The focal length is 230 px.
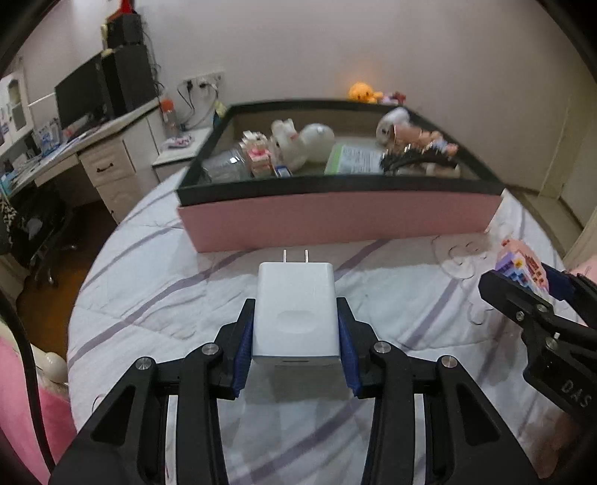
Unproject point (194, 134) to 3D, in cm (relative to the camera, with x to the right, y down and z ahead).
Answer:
(-55.4, -62.7, 109.8)

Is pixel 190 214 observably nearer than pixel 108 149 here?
Yes

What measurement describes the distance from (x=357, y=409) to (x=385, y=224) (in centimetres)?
12.5

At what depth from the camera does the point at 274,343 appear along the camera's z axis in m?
0.088

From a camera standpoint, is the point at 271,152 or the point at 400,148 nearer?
the point at 271,152

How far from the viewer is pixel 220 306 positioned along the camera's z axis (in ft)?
0.443

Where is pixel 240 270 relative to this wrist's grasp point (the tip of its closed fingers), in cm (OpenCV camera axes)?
(-3.6, -1.8, 2.4)

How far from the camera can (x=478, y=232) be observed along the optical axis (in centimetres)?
17.1

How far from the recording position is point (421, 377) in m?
0.058

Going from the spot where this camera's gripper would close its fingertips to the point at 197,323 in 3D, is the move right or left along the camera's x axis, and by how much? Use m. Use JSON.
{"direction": "left", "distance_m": 0.058}

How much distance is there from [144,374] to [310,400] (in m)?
0.080

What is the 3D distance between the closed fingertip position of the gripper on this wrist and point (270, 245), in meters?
0.053

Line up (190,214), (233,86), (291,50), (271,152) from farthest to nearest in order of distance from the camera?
(233,86) → (291,50) → (271,152) → (190,214)

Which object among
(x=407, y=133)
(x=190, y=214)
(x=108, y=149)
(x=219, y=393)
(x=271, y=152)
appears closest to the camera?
(x=219, y=393)

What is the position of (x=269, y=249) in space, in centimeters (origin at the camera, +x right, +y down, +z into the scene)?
(-1.7, 0.2, 16.8)

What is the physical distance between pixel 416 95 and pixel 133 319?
159.4cm

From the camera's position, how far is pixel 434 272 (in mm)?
146

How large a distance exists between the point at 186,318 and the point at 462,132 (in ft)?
6.220

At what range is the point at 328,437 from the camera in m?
0.082

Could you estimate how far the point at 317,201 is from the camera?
0.465 feet

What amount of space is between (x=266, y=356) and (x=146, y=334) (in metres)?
0.092

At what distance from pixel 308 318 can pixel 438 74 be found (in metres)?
1.633

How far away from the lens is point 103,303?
0.430 ft

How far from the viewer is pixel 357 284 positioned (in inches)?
5.66

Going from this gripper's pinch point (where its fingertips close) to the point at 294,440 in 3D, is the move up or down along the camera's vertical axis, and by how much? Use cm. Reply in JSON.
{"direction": "down", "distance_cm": 6.0}

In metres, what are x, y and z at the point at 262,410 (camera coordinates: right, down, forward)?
(-0.016, 0.083, 0.093)

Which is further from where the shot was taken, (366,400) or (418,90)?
(418,90)
